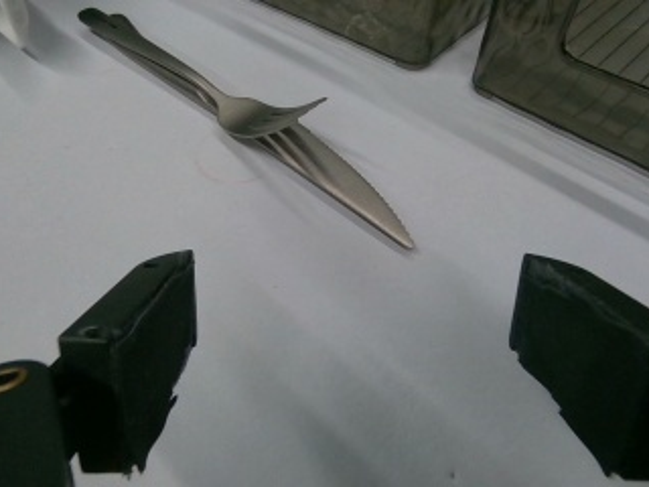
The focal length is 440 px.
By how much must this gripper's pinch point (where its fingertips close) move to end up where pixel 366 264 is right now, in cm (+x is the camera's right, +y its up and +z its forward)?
(1.0, -0.1, 4.5)

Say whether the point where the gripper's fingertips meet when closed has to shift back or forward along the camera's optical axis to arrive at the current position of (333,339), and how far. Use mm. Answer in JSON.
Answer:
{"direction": "forward", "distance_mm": 29}

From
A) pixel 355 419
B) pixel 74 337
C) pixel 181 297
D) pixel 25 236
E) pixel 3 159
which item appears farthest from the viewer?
pixel 3 159

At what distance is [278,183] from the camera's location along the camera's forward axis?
0.596 ft

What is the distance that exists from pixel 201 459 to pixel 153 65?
0.645 ft

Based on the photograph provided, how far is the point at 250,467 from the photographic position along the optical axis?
0.12 metres

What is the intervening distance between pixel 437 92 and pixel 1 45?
0.835 feet

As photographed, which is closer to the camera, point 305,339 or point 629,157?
point 305,339

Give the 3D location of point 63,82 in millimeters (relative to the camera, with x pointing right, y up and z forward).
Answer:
(-140, 87, 230)

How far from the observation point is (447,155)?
0.19 m

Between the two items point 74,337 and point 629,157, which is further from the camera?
point 629,157

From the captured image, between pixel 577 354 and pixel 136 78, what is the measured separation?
0.768 feet

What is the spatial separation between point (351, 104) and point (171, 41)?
0.390 feet

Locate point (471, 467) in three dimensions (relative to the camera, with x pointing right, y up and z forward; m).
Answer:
(0.039, -0.060, 0.119)

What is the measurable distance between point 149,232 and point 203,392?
69 mm

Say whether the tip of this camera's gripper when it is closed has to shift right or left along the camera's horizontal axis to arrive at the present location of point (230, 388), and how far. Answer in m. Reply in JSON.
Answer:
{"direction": "left", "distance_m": 0.034}

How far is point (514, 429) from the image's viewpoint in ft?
0.41

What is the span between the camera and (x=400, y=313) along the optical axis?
146mm

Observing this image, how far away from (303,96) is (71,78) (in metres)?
0.13

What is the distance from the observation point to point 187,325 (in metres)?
0.09

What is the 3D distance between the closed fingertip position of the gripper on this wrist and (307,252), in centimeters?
5.0

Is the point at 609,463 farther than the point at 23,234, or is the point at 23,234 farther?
the point at 23,234

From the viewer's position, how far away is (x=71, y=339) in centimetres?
6.2

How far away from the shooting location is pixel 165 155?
0.19 m

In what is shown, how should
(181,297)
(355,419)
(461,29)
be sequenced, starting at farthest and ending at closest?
1. (461,29)
2. (355,419)
3. (181,297)

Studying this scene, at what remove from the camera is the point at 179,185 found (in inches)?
7.20

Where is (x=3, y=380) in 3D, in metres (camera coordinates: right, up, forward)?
(-0.046, -0.019, 0.061)
